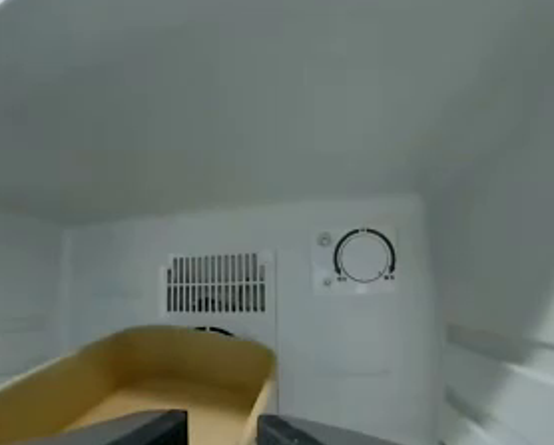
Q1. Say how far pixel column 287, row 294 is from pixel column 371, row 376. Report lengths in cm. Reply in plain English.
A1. Pixel column 287, row 294 and pixel column 371, row 376 are 9 centimetres apart.

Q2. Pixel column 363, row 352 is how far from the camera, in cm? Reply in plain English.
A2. Looking through the camera, pixel column 363, row 352 is about 22 centimetres away.

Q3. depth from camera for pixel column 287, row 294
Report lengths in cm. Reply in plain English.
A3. From the viewpoint of this photo, pixel column 287, row 294 is 24 centimetres away.

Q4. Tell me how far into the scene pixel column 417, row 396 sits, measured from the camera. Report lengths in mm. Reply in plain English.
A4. Along the camera's viewing axis, pixel column 417, row 396 is 202 millimetres out.

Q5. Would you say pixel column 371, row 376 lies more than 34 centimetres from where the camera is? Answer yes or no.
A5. no

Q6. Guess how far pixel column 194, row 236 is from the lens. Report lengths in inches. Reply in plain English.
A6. Pixel column 194, row 236 lies at roughly 10 inches from the camera.

